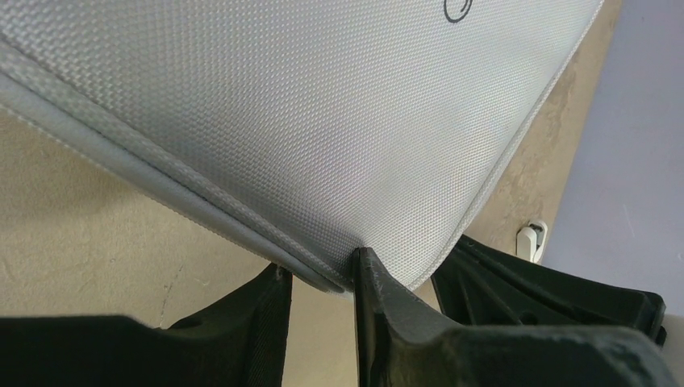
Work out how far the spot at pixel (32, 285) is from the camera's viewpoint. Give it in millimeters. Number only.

147

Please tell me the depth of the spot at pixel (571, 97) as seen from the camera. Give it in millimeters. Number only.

488

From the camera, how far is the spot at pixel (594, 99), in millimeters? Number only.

585

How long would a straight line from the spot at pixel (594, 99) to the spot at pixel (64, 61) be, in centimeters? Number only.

71.4

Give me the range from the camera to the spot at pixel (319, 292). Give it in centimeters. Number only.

26.8

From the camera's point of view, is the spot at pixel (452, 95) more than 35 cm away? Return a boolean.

False

